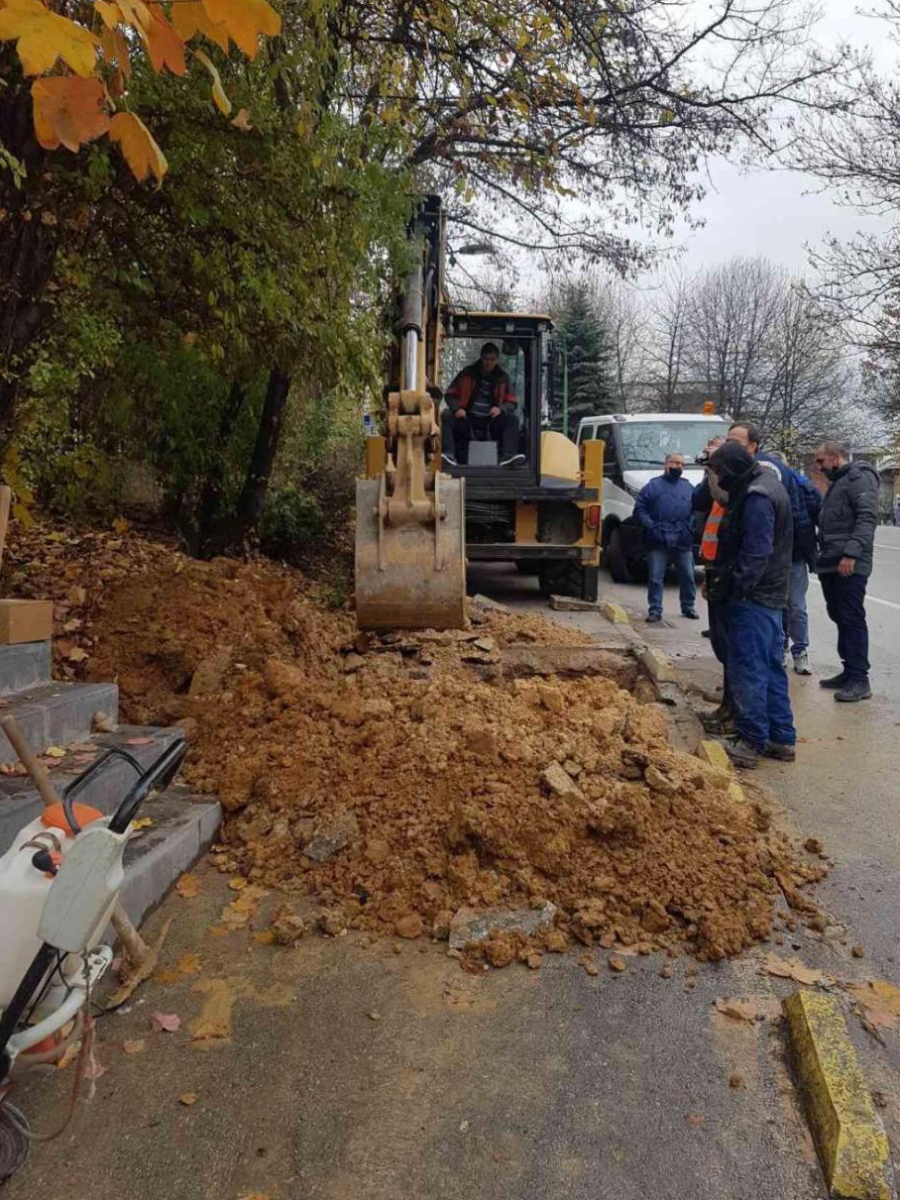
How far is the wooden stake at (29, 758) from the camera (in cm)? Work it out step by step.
Edge pixels: (2, 714), (54, 804)
Physical span ≈ 24.1 cm
Span in the image = √((54 - 2)² + (804 - 714)²) = 104 px
Focal length ≈ 920 px
Depth = focal length · physical span / span in the image = 920 · 24.1 / 104 = 213.2 cm
